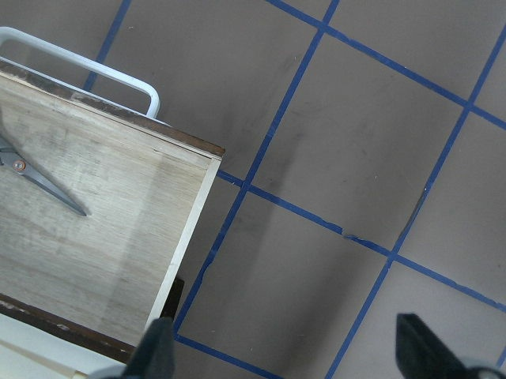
Horizontally, the white loop handle @ 8,33 is offset from the gripper to the left.
Ignoring sideways offset, the white loop handle @ 8,33 is ahead of the fingertips along the gripper's pointing direction by 7.7 in.
